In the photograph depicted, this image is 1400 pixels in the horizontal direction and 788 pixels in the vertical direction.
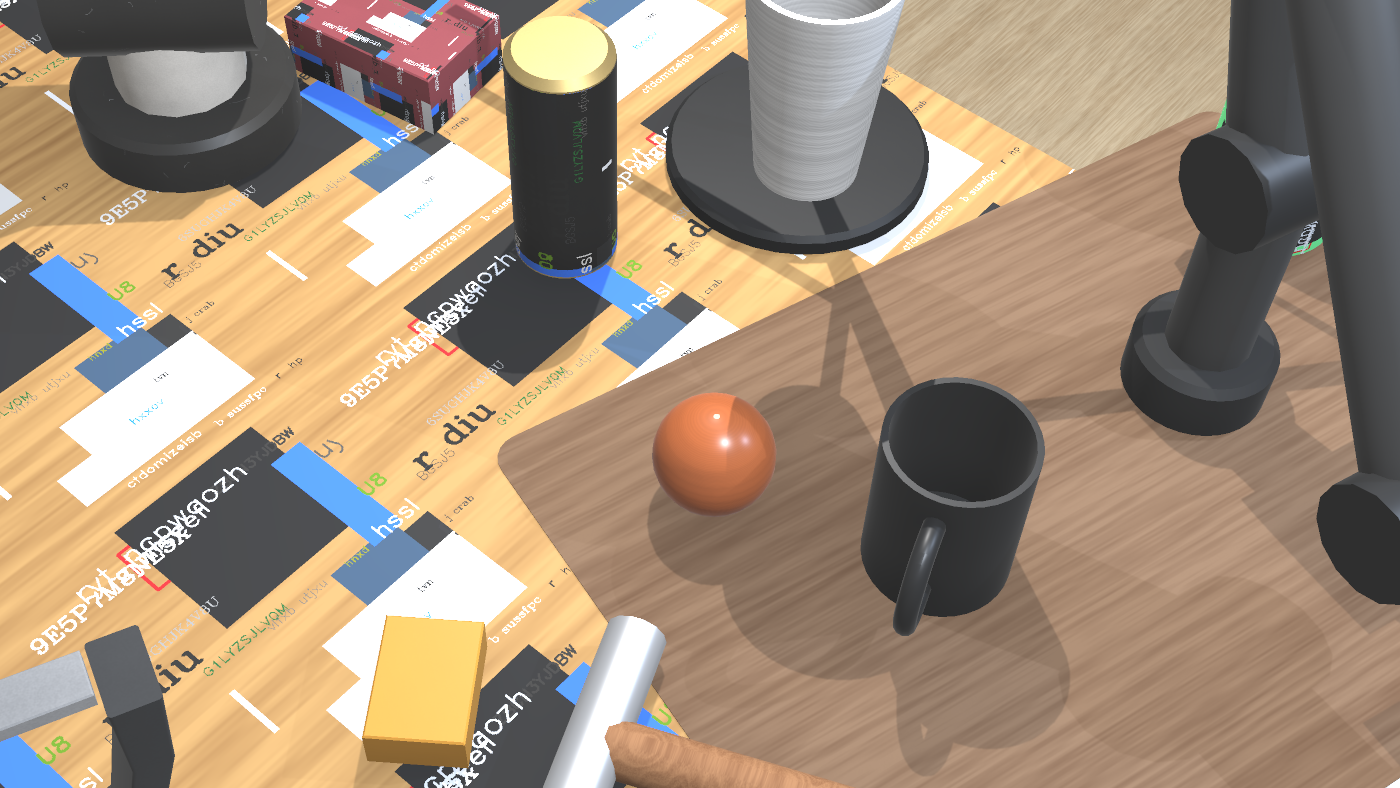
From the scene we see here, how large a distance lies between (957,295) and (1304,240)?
0.604 feet

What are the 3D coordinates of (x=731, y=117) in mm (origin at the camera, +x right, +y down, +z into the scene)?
(17, -151, 985)

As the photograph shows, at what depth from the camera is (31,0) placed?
3.434 ft

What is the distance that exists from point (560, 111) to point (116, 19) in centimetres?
22.9

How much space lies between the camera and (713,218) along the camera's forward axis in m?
0.941

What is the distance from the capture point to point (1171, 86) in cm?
230.0

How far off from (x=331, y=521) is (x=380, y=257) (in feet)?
0.541

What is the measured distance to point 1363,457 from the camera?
73.2 centimetres

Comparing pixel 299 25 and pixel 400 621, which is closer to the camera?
pixel 400 621

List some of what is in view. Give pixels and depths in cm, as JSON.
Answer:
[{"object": "mug", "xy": [957, 463], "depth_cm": 82.5}, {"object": "block", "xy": [425, 692], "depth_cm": 75.0}]

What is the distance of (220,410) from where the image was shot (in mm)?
865

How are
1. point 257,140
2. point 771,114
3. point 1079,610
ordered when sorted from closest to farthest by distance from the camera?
1. point 771,114
2. point 1079,610
3. point 257,140

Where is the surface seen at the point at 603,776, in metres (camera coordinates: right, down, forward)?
(-0.039, 0.154, 0.728)

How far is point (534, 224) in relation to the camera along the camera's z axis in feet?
2.936

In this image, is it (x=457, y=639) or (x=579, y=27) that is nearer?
(x=457, y=639)

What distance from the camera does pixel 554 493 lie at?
84.1 cm

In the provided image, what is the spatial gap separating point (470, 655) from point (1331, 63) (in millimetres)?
418

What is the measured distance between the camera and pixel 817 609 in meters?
0.807
